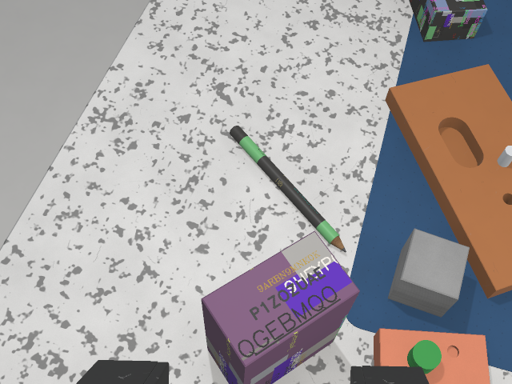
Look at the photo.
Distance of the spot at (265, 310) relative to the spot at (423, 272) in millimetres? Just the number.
149
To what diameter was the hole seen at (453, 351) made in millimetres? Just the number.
9
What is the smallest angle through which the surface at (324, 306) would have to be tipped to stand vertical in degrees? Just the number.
90
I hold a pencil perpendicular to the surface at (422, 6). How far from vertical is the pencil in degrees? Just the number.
90
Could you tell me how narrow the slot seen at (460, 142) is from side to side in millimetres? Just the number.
30
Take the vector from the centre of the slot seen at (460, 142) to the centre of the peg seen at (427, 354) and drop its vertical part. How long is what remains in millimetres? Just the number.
202
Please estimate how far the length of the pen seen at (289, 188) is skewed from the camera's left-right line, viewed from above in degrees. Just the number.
52
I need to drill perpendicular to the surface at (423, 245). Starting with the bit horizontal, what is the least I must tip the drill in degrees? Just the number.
90
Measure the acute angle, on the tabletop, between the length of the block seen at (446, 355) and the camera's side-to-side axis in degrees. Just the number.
4
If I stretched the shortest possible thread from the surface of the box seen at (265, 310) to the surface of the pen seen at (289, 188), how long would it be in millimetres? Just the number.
48
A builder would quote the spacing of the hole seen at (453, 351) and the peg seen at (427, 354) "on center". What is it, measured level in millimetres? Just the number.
26
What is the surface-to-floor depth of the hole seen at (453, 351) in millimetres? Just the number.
3
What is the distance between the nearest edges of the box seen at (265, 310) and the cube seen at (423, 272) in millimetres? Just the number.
57
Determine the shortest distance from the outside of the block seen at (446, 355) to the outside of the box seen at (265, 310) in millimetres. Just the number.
31
